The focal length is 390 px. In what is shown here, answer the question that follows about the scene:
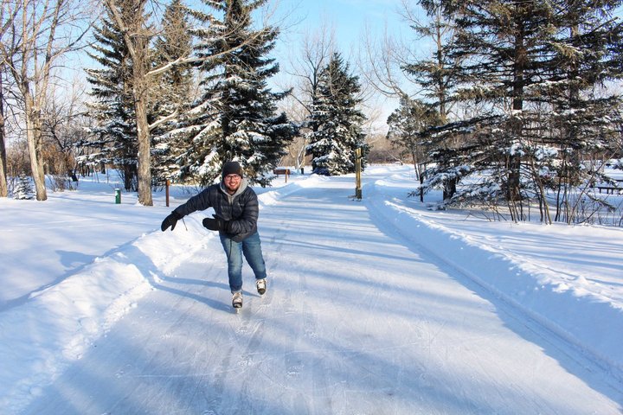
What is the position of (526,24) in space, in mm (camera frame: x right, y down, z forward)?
(6572, -5593, 11781)

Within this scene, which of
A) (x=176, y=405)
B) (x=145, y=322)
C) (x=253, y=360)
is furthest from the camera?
(x=145, y=322)

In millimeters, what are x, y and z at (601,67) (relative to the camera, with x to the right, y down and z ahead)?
(8096, -3897, 10750)

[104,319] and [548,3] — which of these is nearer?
[104,319]

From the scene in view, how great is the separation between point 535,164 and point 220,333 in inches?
385

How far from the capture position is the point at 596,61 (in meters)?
10.9

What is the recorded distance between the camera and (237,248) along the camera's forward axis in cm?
448

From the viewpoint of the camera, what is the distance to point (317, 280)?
212 inches

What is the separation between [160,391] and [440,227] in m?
6.69

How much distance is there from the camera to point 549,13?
10.9 m

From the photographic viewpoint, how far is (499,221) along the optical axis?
980 cm

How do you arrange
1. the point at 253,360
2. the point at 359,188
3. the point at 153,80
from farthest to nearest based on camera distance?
1. the point at 359,188
2. the point at 153,80
3. the point at 253,360

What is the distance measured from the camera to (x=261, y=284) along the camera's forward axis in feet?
15.6

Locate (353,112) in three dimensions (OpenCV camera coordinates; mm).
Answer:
(4562, -10300, 41906)

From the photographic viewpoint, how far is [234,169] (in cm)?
421

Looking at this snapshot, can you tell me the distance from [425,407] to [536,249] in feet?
16.3

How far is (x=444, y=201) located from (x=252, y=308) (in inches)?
392

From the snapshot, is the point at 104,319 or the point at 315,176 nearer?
the point at 104,319

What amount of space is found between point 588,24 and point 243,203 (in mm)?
12285

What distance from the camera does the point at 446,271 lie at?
577 centimetres

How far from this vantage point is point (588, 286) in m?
4.29

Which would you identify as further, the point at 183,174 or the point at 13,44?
the point at 183,174

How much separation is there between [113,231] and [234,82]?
12.7 meters
